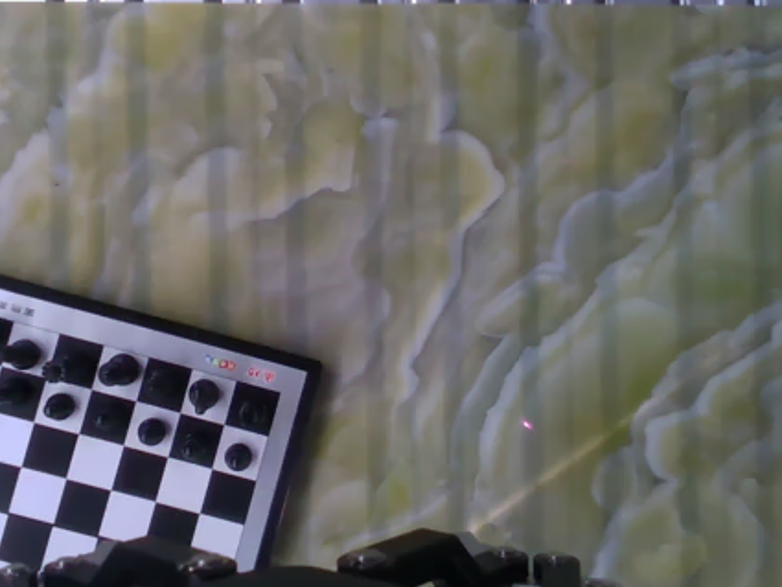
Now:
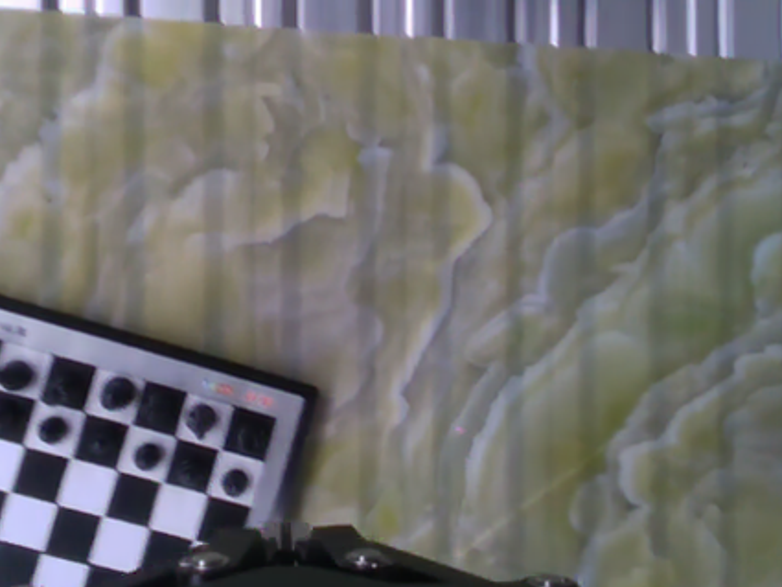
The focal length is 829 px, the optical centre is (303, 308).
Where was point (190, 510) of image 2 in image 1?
[195, 484]
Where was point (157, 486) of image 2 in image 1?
[162, 461]
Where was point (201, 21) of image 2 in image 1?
[202, 2]
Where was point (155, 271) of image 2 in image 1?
[160, 250]
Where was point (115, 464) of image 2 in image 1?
[122, 439]
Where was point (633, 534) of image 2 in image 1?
[661, 509]
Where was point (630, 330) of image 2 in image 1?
[655, 297]
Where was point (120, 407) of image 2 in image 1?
[125, 384]
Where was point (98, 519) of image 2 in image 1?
[106, 493]
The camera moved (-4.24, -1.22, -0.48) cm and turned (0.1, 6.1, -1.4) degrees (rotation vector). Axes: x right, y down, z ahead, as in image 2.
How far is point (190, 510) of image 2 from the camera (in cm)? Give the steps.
In image 1: (195, 484)
Lens distortion: small
With the camera's turn undone = (195, 484) rotated by (-0.1, -6.1, 1.4) degrees = (99, 485)
Disparity in x = 99 - 190 = -91 px
Pixels from centre = 99 - 303 = -204 px
Depth = (focal length * move right - pixels from centre * move ahead) / disparity = (829 * (-4.24) - (-204) * (-0.48)) / (-91) = (-3514.96 - 97.92) / (-91) = -3612.88 / (-91) = 39.7 cm
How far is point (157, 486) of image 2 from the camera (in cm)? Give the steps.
In image 1: (162, 461)
Lens distortion: small
With the camera's turn undone = (162, 461) rotated by (-0.1, -6.1, 1.4) degrees = (65, 462)
Disparity in x = 65 - 157 = -92 px
Pixels from centre = 65 - 303 = -238 px
Depth = (focal length * move right - pixels from centre * move ahead) / disparity = (829 * (-4.24) - (-238) * (-0.48)) / (-92) = (-3514.96 - 114.24) / (-92) = -3629.2 / (-92) = 39.4 cm
